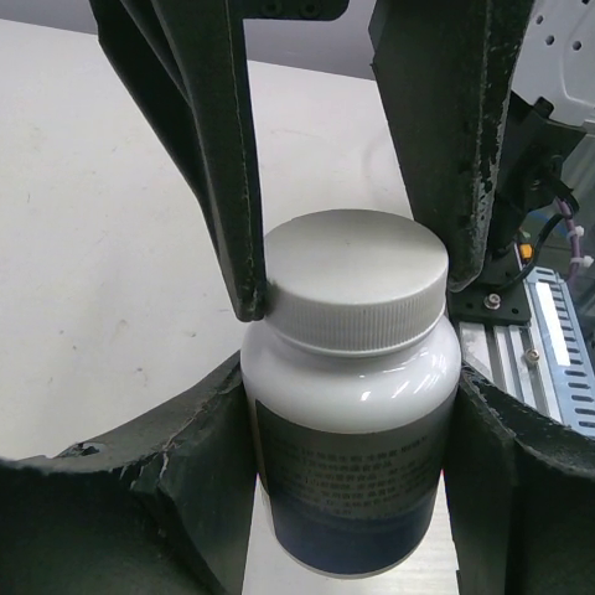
Query: Range to the white bottle?
Result: 9.0 centimeters
Query: How long is the white bottle please?
Result: 8.9 centimeters
Query: Tell me the width of the white bottle in the real world.
Result: 4.6 centimeters
Query: How wide is the small white round cap, so I know how far to open the claw?
Result: 3.3 centimeters
